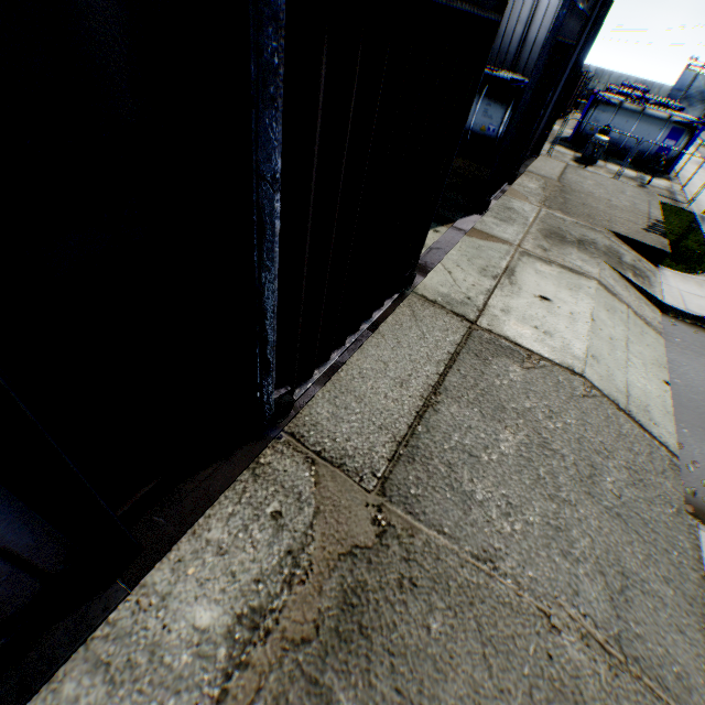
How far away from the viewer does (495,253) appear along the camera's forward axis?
972 cm

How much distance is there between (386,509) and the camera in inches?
169

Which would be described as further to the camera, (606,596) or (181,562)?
(606,596)

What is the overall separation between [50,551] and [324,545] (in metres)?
2.42

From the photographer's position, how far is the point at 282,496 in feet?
13.8

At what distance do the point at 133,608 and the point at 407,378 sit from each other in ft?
14.4

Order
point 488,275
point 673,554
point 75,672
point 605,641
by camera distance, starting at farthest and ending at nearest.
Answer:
1. point 488,275
2. point 673,554
3. point 605,641
4. point 75,672

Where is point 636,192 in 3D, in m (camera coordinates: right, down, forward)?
(13.74, -7.77, 17.08)

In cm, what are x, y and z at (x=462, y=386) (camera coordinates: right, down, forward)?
(186, 57, 598)

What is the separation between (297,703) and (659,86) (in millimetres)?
81450

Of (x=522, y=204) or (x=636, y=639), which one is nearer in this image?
(x=636, y=639)

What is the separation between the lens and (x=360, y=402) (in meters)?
5.37

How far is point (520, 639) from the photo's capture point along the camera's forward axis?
3.62 metres

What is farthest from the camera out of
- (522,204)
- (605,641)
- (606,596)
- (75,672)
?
(522,204)

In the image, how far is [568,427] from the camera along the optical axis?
5746mm

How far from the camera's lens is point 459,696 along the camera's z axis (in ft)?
10.6

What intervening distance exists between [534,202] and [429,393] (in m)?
11.5

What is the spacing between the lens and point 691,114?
53281 millimetres

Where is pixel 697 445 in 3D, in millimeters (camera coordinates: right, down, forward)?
(6812, 1836, 6953)

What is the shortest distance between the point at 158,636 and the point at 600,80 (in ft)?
268

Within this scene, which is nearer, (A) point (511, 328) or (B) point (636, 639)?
(B) point (636, 639)

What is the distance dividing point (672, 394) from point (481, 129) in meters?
13.7

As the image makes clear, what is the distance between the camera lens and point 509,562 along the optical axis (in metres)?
4.12
